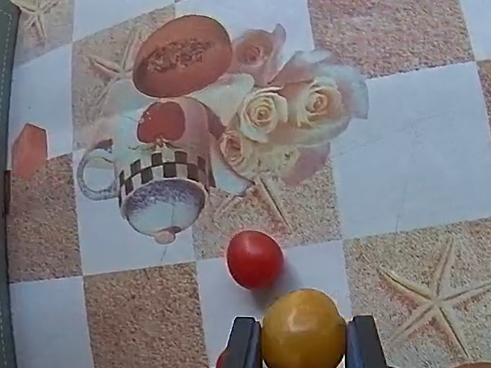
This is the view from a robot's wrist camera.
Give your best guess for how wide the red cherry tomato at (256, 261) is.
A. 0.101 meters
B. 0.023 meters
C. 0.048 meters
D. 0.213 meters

B

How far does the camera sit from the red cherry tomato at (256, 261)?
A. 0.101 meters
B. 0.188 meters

B

